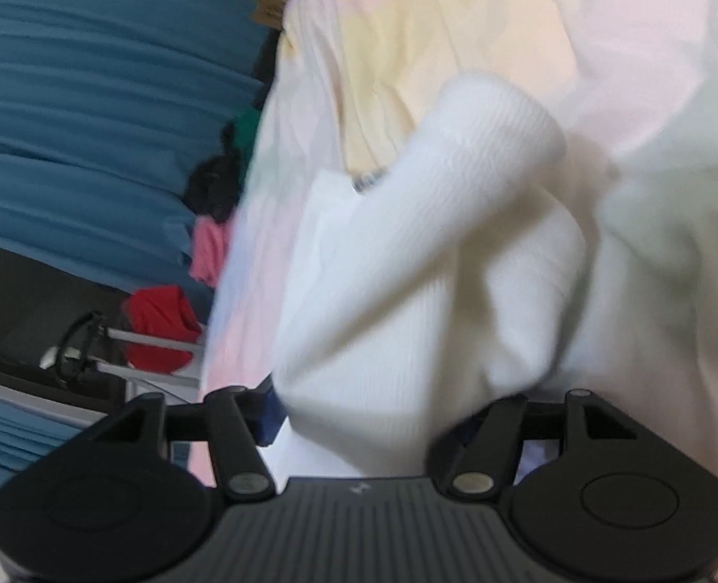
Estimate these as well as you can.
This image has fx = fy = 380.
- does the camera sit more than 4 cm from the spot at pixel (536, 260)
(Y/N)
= Y
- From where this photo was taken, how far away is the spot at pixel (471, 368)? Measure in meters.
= 0.094
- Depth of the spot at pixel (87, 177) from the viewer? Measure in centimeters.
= 126.0
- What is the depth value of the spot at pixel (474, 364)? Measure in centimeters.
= 9.4
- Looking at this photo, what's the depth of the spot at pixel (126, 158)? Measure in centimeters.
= 132.5
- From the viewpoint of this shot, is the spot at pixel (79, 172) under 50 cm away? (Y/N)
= N
